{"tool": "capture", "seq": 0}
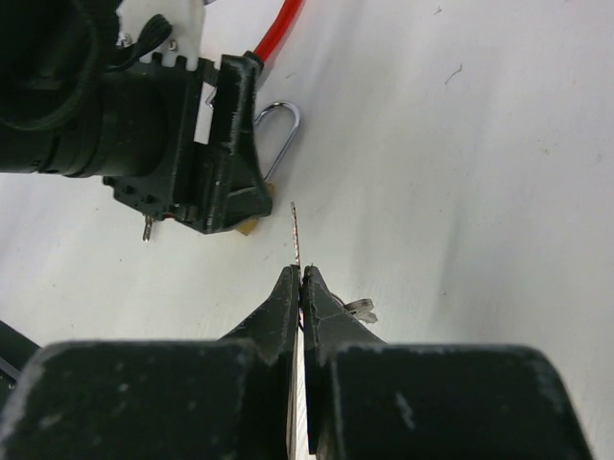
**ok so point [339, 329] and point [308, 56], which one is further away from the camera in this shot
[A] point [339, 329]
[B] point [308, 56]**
B

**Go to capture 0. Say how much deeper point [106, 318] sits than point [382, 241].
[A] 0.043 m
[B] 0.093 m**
B

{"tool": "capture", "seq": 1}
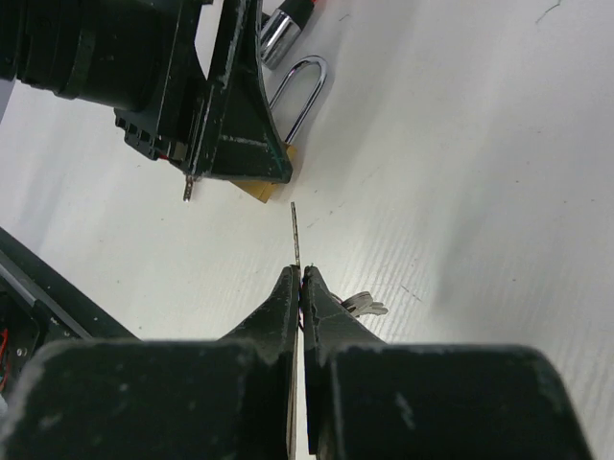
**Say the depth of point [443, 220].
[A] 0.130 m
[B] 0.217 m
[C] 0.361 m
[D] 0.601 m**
B

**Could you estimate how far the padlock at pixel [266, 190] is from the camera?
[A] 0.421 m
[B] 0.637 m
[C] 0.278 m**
C

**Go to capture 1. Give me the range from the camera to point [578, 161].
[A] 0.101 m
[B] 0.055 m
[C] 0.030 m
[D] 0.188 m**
D

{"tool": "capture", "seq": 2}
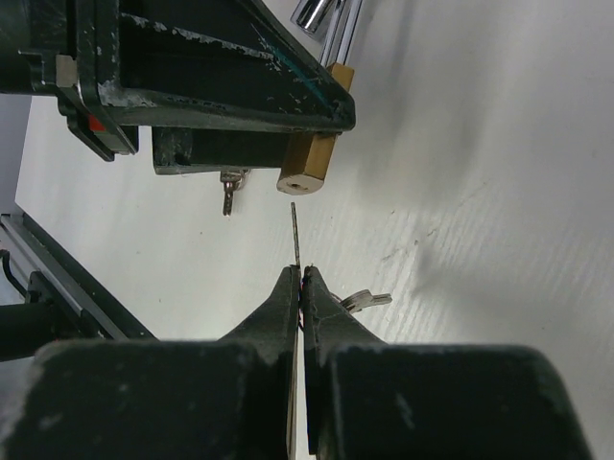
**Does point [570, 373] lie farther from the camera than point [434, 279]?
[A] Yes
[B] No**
B

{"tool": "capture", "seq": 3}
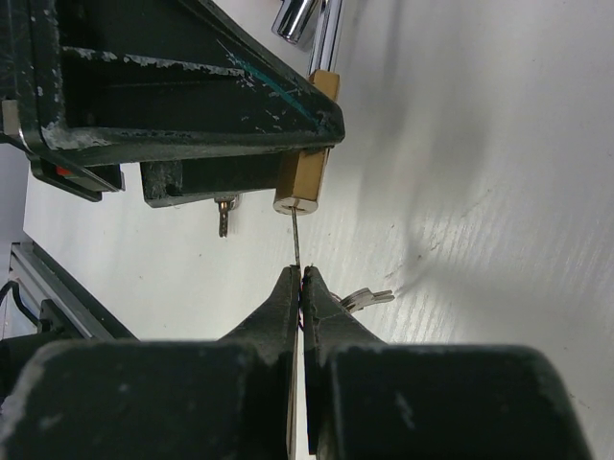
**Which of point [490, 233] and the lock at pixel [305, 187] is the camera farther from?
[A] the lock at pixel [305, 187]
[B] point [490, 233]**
B

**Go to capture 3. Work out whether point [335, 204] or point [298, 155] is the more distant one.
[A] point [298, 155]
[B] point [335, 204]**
B

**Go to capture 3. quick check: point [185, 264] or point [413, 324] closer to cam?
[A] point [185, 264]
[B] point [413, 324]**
B

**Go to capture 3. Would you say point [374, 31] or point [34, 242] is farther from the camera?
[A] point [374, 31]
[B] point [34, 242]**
B

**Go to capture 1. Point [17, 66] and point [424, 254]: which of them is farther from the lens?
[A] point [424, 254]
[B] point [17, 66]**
A

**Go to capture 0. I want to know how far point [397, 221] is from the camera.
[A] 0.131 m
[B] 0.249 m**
B

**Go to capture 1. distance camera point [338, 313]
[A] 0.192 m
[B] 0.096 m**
B

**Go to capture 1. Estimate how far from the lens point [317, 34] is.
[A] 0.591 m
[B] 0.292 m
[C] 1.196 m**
B

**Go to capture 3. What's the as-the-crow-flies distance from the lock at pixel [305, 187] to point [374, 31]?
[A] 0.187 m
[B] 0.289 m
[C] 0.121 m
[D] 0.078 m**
C

